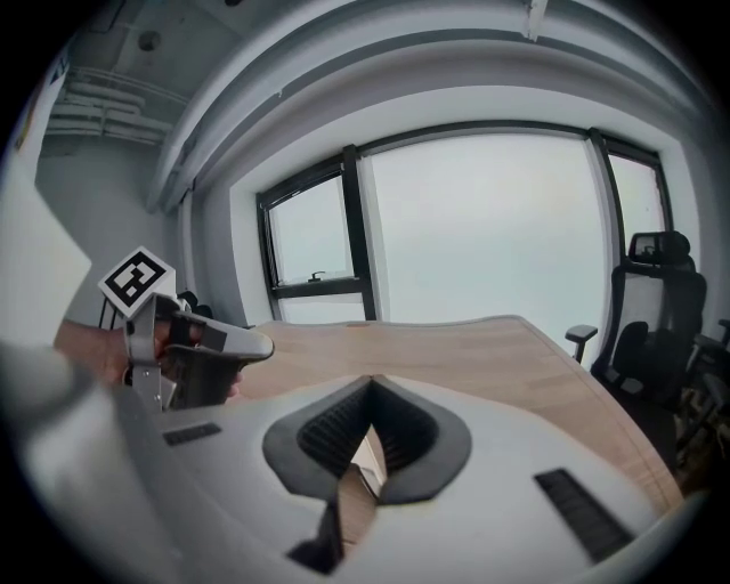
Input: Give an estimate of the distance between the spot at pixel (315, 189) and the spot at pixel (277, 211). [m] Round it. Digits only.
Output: 0.41
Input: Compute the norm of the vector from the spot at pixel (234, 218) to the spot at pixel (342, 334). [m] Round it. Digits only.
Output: 1.23
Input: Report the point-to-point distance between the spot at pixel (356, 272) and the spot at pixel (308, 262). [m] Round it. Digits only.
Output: 0.46
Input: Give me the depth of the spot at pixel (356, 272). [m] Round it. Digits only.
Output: 1.05
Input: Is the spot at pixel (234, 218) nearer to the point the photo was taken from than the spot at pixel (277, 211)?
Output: yep
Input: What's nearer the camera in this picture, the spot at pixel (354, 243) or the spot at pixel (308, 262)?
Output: spot at pixel (354, 243)
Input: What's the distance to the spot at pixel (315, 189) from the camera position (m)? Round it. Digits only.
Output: 1.13
